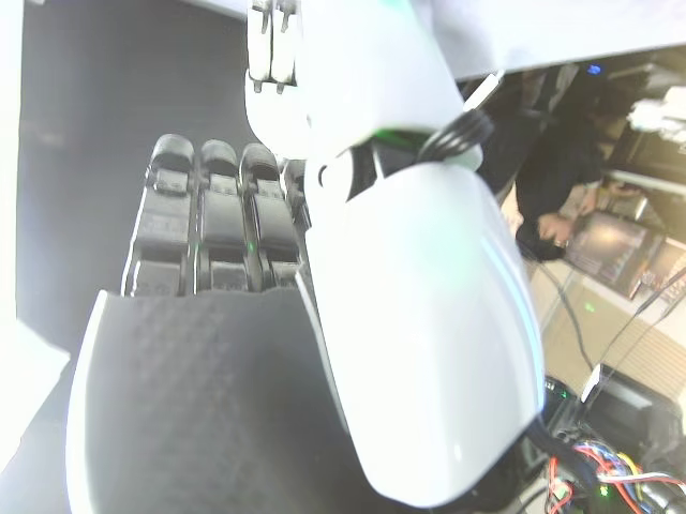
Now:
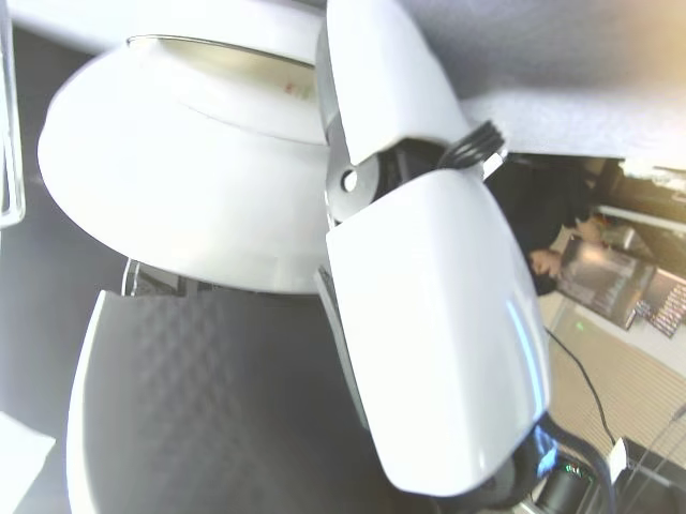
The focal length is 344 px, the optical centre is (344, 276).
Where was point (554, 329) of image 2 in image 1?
[559, 299]
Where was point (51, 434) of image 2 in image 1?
[65, 347]
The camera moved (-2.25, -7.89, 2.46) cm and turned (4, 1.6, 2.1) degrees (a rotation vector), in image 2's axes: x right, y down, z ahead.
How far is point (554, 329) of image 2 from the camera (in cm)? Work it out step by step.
Match in image 1: (559, 299)
Lens distortion: small
Corrected for the turn = (559, 299) rotated by (-4, -1.6, -2.1) degrees = (548, 315)
Shift in y = 315 − 329 = -14 px
Pixels from centre = 315 − 276 = 39 px
Depth = (focal length × move down − pixels from centre × move ahead) ÷ shift = (344 × (-7.89) − 39 × 2.46) ÷ (-14) = (-2714.16 − 95.94) ÷ (-14) = -2810.1 ÷ (-14) = 200.7 cm
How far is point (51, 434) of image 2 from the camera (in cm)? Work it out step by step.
Match in image 1: (65, 347)
Lens distortion: too large to triangulate
Depth by eye ≈ 55.4 cm
